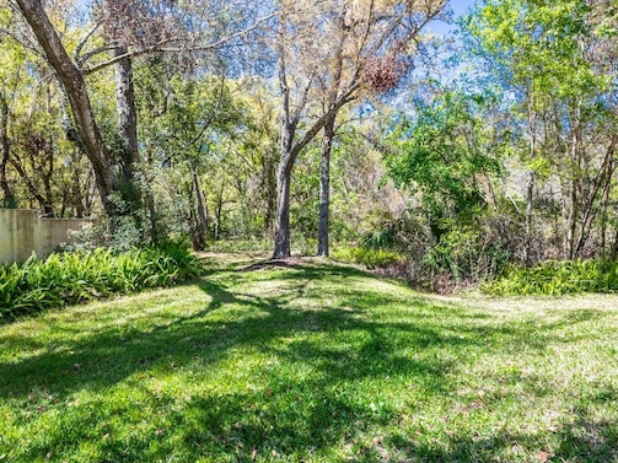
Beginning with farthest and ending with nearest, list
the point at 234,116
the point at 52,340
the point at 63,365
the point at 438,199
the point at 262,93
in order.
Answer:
the point at 262,93
the point at 234,116
the point at 438,199
the point at 52,340
the point at 63,365

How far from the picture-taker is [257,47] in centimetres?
759

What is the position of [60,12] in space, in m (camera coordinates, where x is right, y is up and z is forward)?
(-5.30, 4.68, 8.40)

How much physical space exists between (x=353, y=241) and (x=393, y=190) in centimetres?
324

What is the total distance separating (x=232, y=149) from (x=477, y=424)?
17743mm

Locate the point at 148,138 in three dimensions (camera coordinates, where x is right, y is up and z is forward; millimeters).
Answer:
(-4997, 2904, 12264)

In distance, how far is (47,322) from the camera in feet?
18.3

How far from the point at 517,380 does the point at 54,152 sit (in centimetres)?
1413

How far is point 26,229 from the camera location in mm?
7706

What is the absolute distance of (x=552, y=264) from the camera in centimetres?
862

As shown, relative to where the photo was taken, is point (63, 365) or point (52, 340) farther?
point (52, 340)

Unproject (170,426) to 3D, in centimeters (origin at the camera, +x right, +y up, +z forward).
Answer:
(-98, -138, 281)

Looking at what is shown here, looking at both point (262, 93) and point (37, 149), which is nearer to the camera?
point (37, 149)

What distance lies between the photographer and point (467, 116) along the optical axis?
9888 millimetres

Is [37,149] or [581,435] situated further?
[37,149]

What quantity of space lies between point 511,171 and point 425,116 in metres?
2.64

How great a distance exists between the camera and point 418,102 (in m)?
10.9

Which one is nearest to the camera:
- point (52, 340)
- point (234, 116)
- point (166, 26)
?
point (52, 340)

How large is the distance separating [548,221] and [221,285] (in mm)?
8036

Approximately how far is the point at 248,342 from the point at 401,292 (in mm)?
4144

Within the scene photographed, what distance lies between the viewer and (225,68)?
819cm

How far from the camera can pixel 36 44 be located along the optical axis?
7.87 m

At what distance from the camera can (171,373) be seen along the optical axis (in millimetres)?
3711
